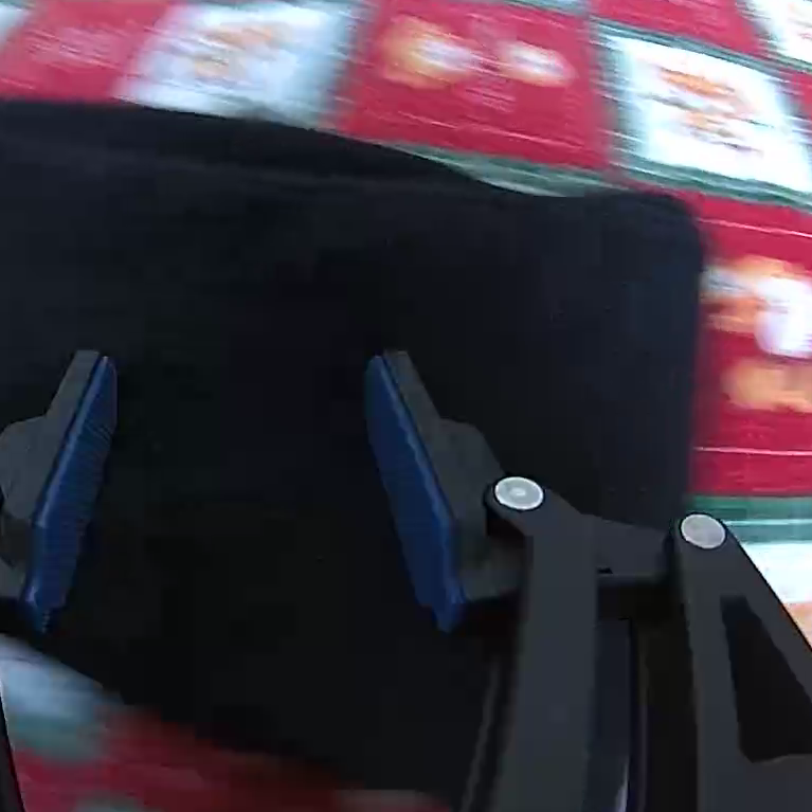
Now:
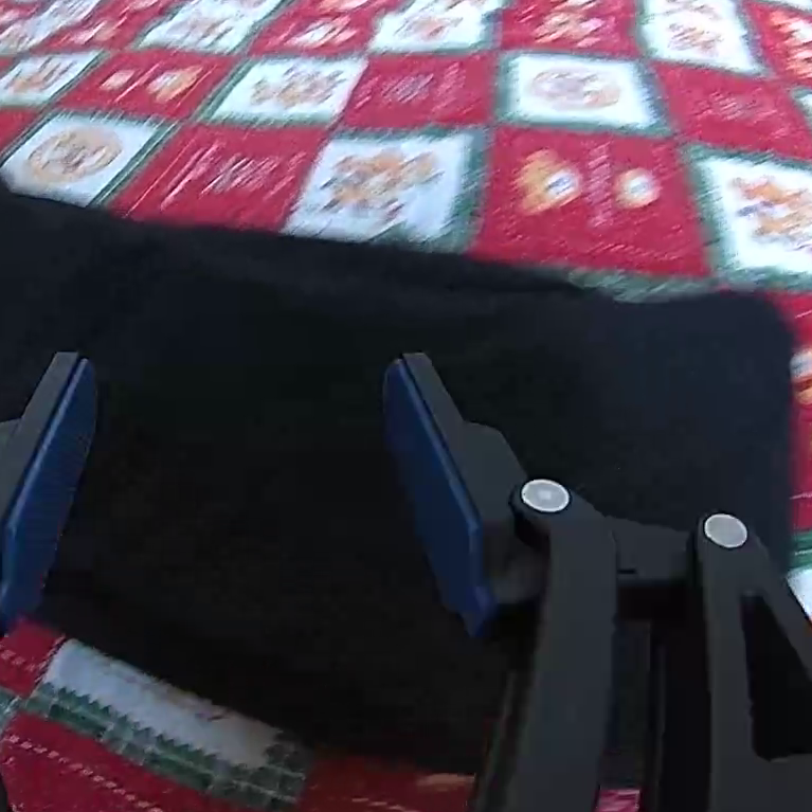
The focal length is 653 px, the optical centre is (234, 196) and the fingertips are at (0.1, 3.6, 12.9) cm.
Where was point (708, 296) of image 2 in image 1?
[612, 194]
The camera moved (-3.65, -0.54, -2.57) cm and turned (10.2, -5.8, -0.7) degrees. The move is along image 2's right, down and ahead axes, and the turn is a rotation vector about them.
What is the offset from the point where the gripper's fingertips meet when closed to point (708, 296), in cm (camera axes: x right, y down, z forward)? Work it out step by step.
In image 1: (612, 194)
Lens distortion: too large to triangulate
Depth by eye ≈ 16.5 cm
Right of the camera ≈ 15.1 cm
Down from the camera ≈ 3.2 cm
Offset = (right, down, depth) − fingertips = (15.1, 3.2, 16.5) − (0.1, 3.6, 12.9) = (15.0, -0.4, 3.6) cm
If I closed now, would that point be between the fingertips? no
